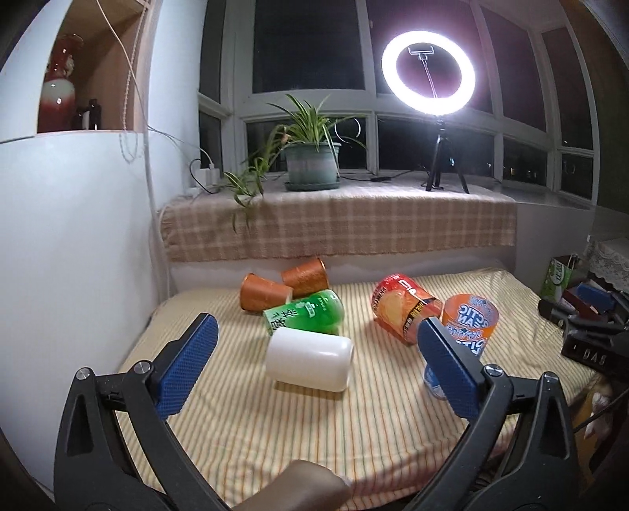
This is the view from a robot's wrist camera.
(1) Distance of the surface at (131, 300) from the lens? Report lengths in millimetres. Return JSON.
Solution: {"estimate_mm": 390}
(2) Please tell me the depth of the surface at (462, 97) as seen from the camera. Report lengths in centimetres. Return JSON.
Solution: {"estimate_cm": 46.1}
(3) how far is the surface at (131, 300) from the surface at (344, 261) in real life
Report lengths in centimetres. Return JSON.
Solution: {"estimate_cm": 48.2}
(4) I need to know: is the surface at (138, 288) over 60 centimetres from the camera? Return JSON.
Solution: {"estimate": false}
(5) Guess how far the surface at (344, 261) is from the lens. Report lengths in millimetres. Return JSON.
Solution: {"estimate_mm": 540}
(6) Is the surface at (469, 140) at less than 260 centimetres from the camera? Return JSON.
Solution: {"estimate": true}
